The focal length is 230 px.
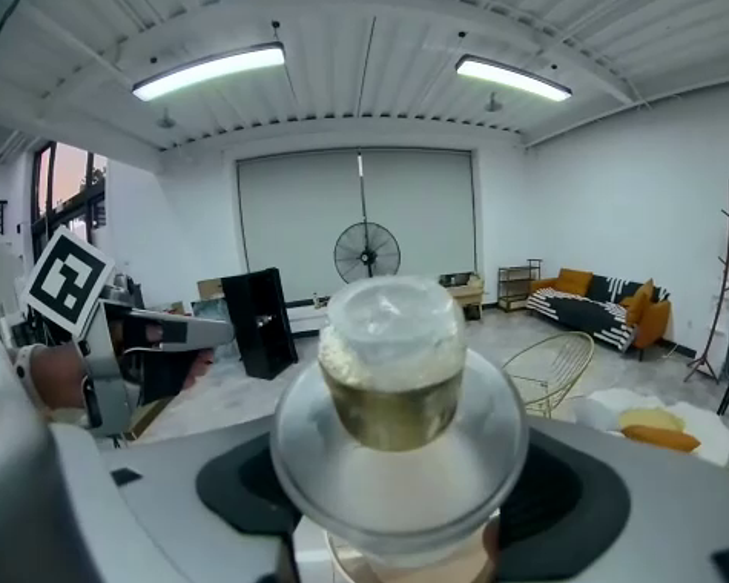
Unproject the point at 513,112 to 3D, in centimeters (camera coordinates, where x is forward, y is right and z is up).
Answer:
(232.5, 193.0, 251.0)

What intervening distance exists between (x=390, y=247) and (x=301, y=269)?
1.39 m

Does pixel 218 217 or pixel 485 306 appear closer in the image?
pixel 218 217

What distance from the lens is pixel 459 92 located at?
6.803ft

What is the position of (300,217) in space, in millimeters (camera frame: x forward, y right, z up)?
(3182, -912, 1032)

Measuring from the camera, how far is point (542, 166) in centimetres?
277.6

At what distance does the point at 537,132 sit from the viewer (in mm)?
2579

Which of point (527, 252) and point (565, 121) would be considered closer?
point (565, 121)

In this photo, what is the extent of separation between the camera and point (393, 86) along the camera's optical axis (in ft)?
6.72

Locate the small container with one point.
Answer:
[395, 356]

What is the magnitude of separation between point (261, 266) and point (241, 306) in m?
1.27

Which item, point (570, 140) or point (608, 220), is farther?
point (570, 140)

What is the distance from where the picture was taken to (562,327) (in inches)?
89.92

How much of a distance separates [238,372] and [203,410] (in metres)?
0.68

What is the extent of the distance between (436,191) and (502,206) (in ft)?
3.62

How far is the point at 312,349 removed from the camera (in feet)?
9.48

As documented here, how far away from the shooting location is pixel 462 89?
200.8 centimetres

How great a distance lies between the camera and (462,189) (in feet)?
10.77
